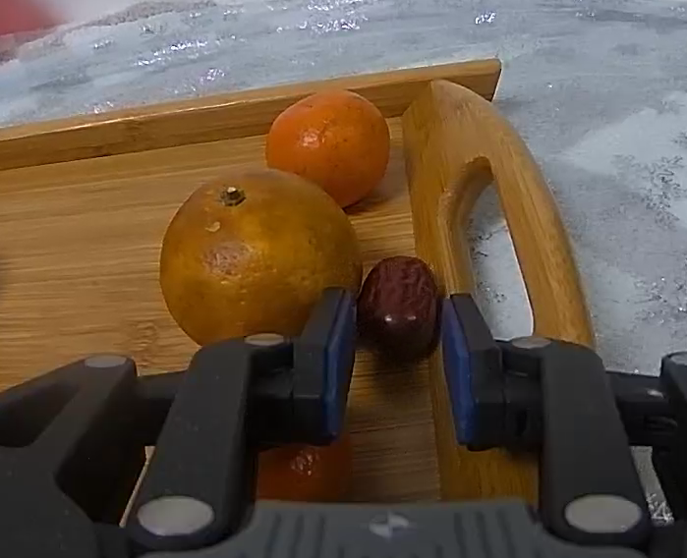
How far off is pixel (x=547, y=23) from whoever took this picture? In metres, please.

It's roughly 0.394 m from the lens.

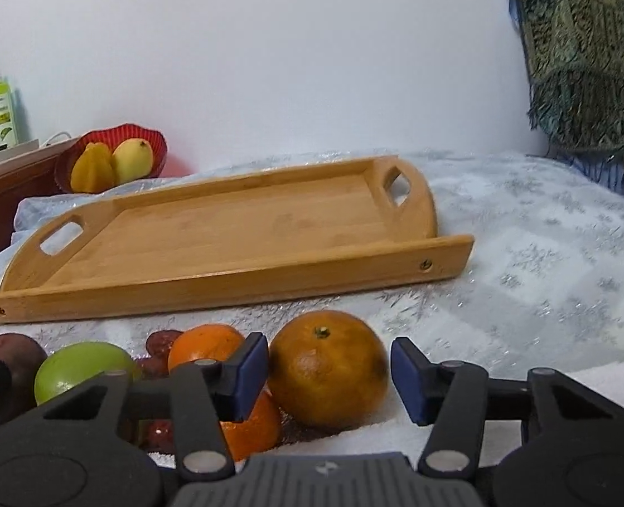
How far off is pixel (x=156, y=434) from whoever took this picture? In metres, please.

It's roughly 0.154 m from the lens.

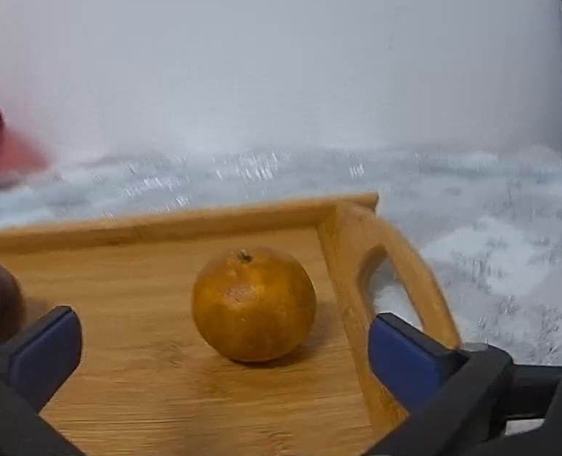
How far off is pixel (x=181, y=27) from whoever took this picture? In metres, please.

It's roughly 0.602 m from the lens.

